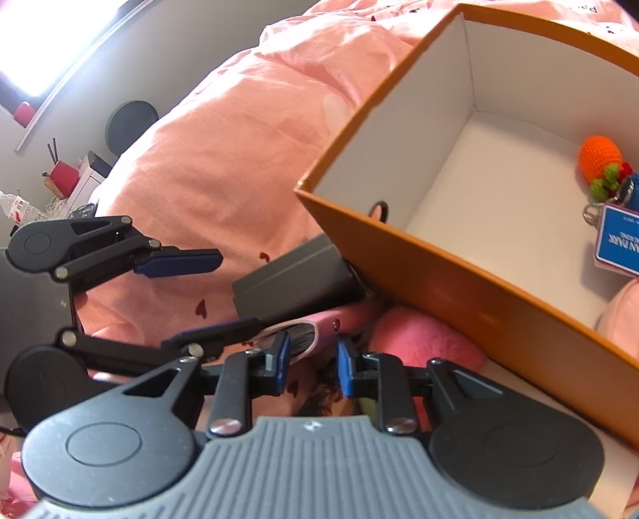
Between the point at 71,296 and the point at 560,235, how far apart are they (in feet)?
1.000

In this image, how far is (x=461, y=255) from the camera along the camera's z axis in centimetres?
19.4

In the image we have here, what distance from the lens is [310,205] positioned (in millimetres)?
121

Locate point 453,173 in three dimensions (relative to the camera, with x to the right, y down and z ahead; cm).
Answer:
(11.6, -8.0, 22.3)

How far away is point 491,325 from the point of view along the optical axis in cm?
10.5

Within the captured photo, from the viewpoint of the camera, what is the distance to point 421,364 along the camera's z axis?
0.140 m

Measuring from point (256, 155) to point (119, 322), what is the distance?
171 millimetres

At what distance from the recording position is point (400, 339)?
15.3 cm

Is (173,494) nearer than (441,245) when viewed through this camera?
Yes

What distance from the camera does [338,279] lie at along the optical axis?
6.57 inches

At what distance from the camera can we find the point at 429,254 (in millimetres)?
90

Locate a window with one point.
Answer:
(44,43)

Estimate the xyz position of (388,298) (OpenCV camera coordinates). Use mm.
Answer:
(45, 18, 181)

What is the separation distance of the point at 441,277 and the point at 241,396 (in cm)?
7.6

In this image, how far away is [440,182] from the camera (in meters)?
0.225

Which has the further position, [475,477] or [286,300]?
[286,300]

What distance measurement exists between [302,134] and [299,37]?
17.0 cm

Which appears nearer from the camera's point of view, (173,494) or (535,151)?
(173,494)
